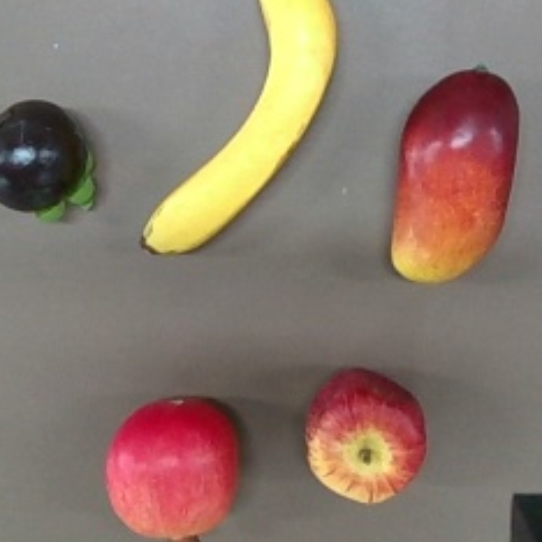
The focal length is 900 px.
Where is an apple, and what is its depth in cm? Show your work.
Position in the image: (364, 422)
Endpoints: (365, 369), (365, 501)
Apparent span = 501 - 369 = 132 px
Real span ≈ 7.2 cm
Depth = focal length * real span / apparent span = 900 * 7.2 / 132 = 49.1 cm
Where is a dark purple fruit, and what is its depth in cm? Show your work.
Position in the image: (31, 163)
Endpoints: (12, 107), (52, 219)
Apparent span = sqrt((52 - 12)^2 + (219 - 107)^2) = 119 px
Real span ≈ 6.8 cm
Depth = focal length * real span / apparent span = 900 * 6.8 / 119 = 51.4 cm
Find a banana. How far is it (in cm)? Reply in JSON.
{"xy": [232, 179], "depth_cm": 49.8}
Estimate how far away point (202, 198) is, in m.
0.502
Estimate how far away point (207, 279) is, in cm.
54.4
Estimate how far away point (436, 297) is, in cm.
54.0
